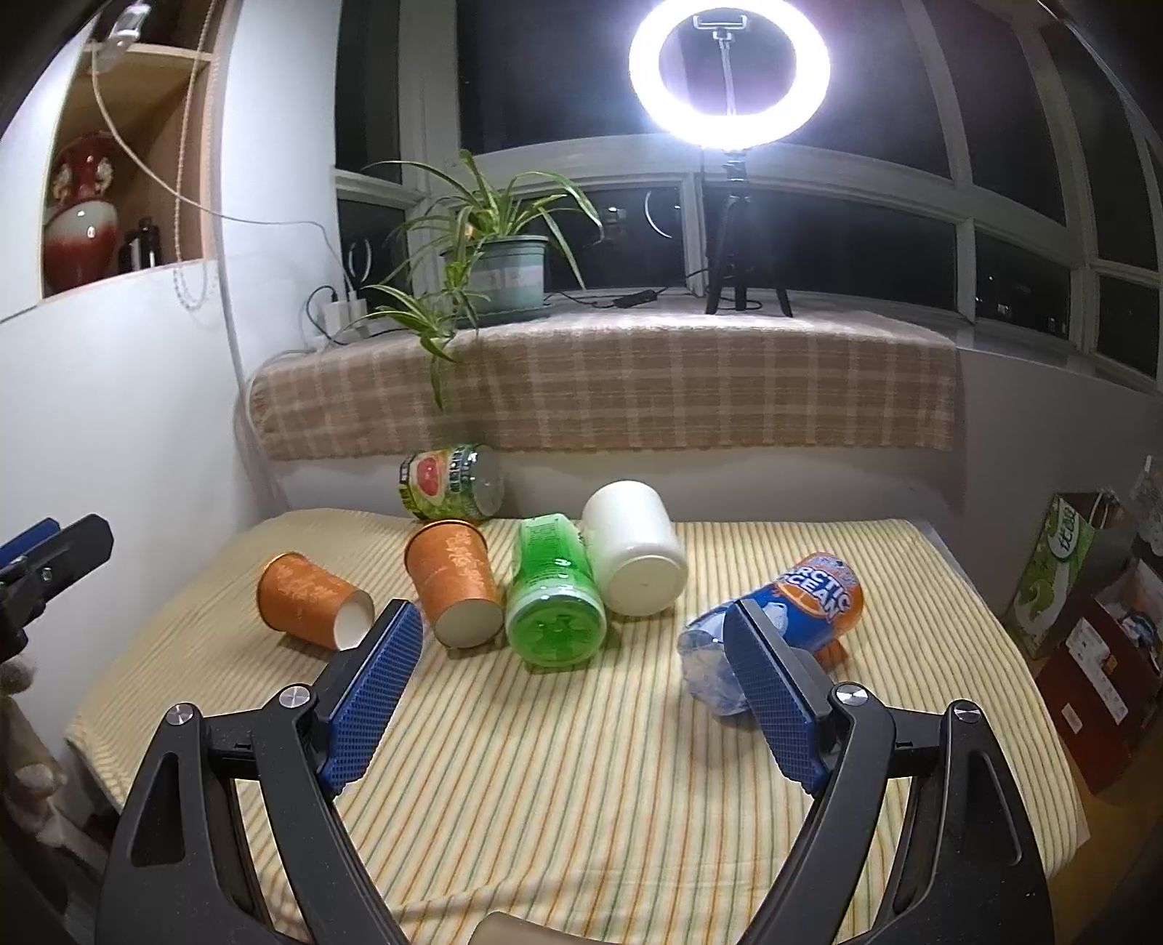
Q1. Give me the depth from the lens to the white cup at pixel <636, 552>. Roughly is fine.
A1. Approximately 301 millimeters.

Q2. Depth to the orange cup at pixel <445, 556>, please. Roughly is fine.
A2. It's 316 millimeters away.

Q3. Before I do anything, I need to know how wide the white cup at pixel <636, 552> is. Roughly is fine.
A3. 67 millimeters

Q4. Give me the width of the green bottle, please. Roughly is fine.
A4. About 57 millimeters across.

